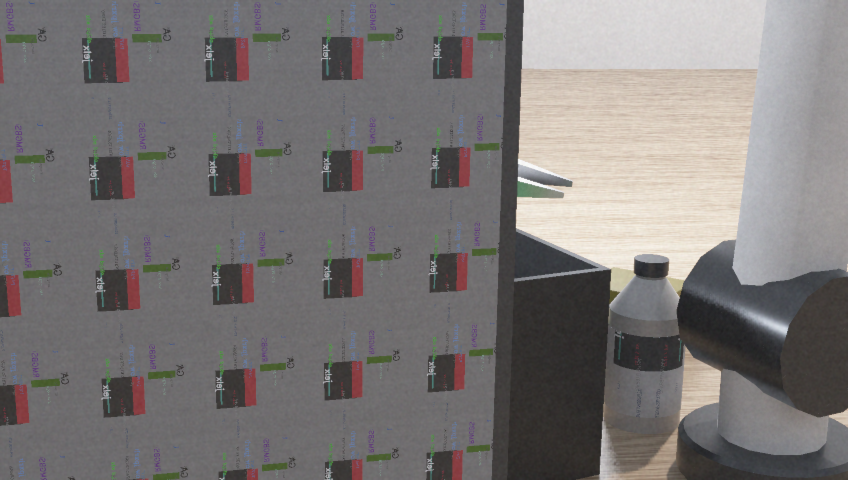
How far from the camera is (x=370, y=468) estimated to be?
0.610 meters

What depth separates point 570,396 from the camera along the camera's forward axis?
891 millimetres

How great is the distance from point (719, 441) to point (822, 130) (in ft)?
0.832

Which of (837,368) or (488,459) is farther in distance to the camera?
(837,368)

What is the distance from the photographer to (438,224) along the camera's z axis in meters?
0.586

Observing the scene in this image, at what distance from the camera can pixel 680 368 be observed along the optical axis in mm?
999

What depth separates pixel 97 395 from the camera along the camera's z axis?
0.566 metres

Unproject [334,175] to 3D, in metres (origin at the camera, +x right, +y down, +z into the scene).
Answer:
(-0.044, -0.032, 0.567)

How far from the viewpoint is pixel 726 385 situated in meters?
0.902

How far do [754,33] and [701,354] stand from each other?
3.320 metres

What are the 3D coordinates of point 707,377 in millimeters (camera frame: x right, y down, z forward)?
(278, 135, 1134)

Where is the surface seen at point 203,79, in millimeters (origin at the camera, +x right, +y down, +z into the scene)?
(-103, -75, 541)

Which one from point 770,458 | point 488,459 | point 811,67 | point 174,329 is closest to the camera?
point 174,329

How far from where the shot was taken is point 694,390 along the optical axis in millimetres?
1100

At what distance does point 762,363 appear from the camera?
33.23 inches

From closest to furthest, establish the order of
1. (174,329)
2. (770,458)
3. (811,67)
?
(174,329) → (811,67) → (770,458)

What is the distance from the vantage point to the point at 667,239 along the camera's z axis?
5.470 ft

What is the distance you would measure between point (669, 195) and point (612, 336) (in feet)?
3.300

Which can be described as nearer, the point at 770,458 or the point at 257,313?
the point at 257,313

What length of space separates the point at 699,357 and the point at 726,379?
36 millimetres

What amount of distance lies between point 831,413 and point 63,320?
572 mm

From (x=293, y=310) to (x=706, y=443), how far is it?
17.54 inches
